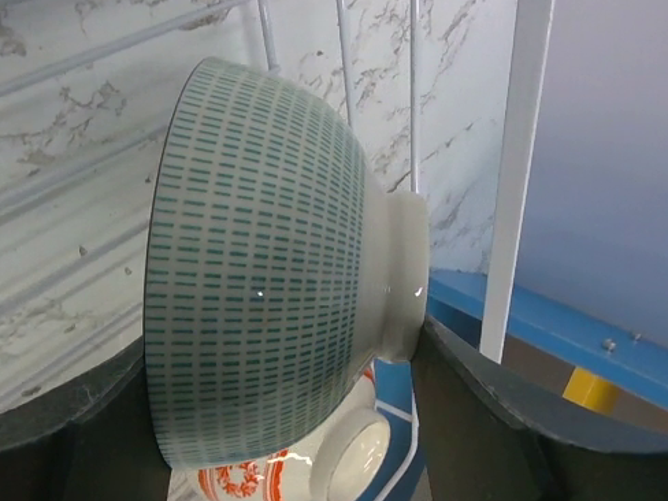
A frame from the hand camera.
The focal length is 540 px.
From the viewpoint of this photo, the spot at (177, 221) is 9.6 centimetres away.
From the viewpoint of this photo, the spot at (583, 275) is 47.9 centimetres away.
From the viewpoint of this photo, the spot at (634, 95) is 37.6 centimetres away.
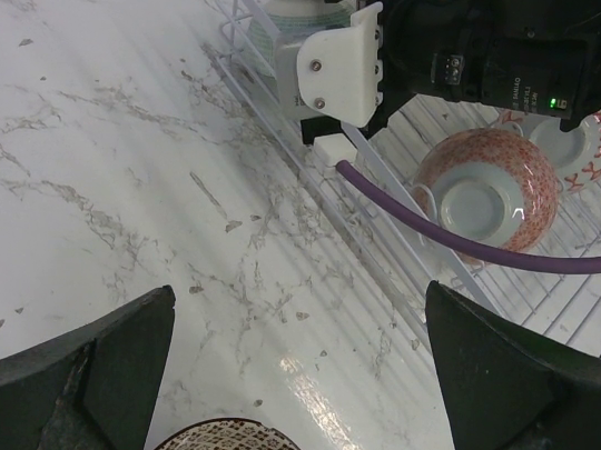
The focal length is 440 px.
From the viewpoint of this photo, the spot at (305, 309) is 34.8 centimetres away.
From the viewpoint of this photo, the spot at (26, 46) is 36.1 centimetres away.
From the viewpoint of this photo, the spot at (126, 136) is 35.8 centimetres away.
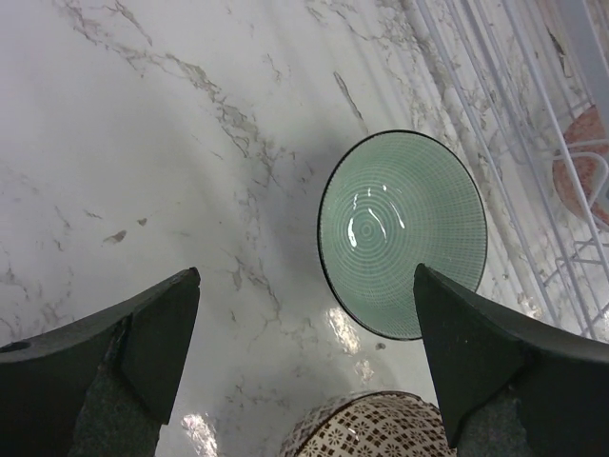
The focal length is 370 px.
From the viewpoint of this photo, the spot at (98, 262) is 19.1 centimetres away.
From the viewpoint of this photo, the spot at (455, 264) is 22.8 centimetres away.
From the viewpoint of this photo, the spot at (408, 54) is 28.2 centimetres away.
